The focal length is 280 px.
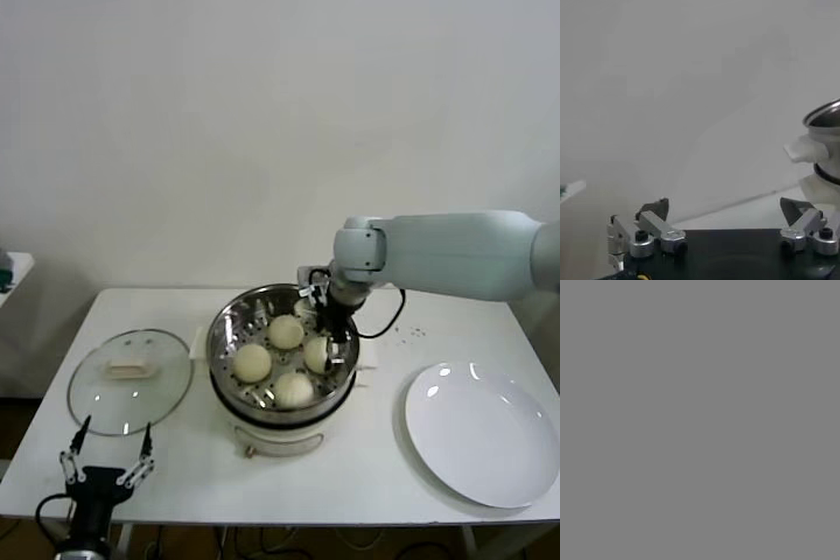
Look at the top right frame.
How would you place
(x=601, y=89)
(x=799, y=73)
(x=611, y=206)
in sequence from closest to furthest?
(x=799, y=73) < (x=601, y=89) < (x=611, y=206)

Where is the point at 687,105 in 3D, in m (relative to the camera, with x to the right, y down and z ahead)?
(-0.033, -0.088, 0.726)

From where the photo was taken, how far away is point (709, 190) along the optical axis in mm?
760

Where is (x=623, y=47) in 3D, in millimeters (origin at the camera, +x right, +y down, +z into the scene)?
(-195, -237, 718)

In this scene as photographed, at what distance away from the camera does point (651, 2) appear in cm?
69.2

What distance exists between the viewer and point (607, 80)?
0.736 meters

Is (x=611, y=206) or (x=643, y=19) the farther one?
(x=611, y=206)

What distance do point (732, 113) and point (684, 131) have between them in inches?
5.24

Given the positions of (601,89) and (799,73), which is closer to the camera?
(799,73)

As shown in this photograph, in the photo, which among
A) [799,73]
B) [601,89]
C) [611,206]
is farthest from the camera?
[611,206]

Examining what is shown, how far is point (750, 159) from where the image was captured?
735 mm

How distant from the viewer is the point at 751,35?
0.680m

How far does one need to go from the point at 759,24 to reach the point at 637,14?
30.8 cm

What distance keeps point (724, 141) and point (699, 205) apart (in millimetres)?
191

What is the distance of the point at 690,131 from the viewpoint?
2.418 feet

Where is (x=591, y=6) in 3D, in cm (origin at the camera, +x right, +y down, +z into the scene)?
(-27.5, -33.9, 70.9)

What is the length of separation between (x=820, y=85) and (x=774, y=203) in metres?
0.314

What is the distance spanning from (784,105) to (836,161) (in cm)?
39.8

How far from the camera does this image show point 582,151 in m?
0.777

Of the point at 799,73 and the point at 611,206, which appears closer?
the point at 799,73

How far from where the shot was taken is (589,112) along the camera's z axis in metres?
0.757

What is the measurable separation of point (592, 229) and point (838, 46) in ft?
2.711

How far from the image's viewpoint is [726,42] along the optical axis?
27.14 inches
